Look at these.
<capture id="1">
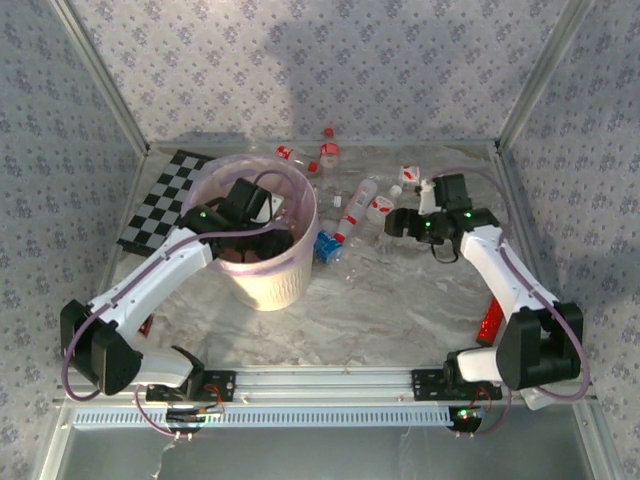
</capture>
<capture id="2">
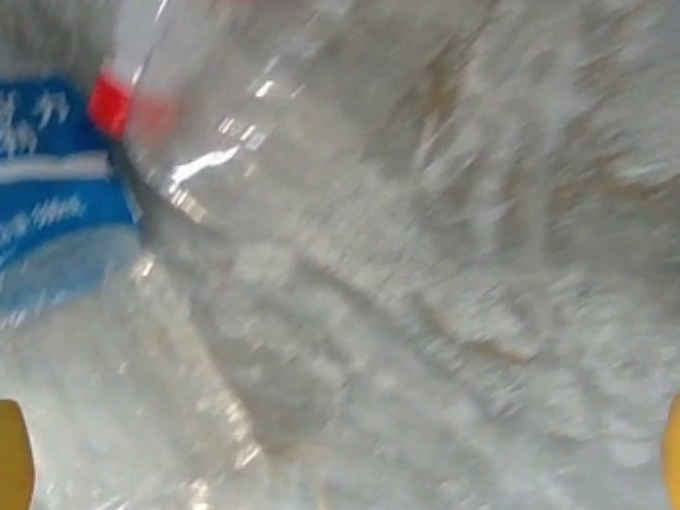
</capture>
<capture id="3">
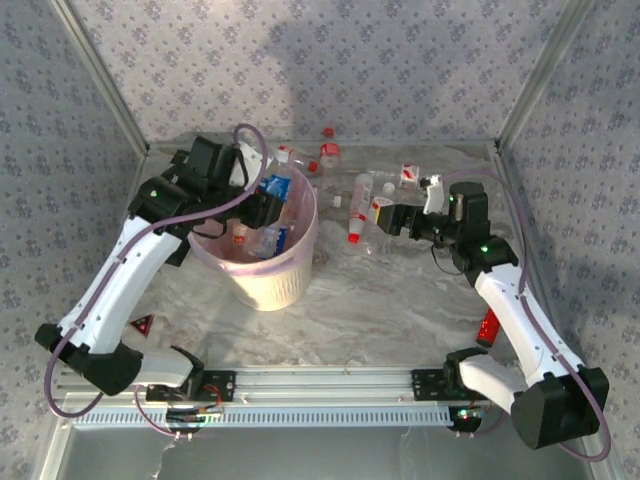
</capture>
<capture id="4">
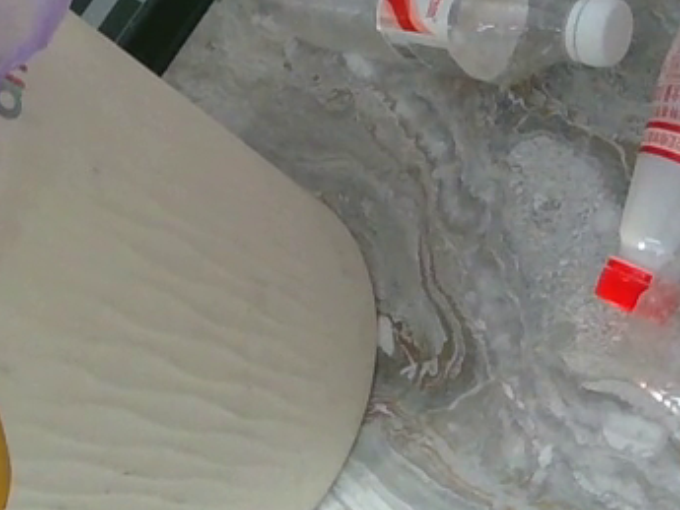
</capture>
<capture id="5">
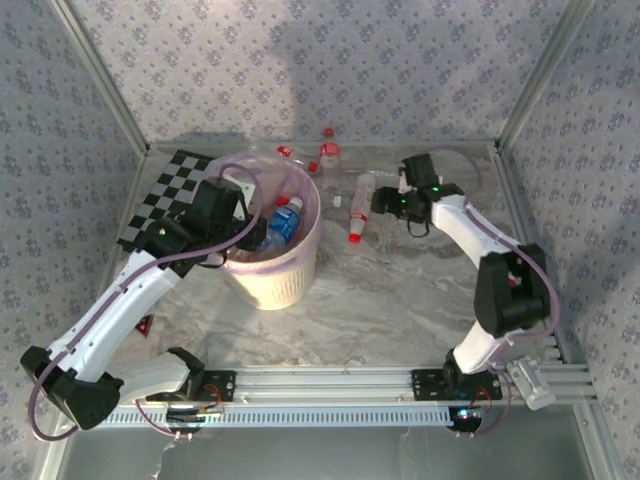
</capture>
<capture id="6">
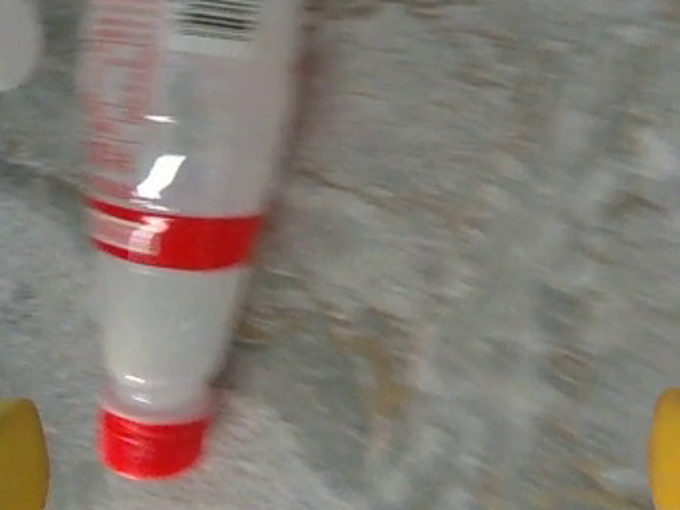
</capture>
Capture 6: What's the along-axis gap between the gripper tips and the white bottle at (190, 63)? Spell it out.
ten centimetres
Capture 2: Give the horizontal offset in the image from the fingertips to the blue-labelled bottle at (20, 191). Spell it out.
ten centimetres left
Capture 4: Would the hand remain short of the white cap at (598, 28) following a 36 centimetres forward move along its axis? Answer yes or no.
no
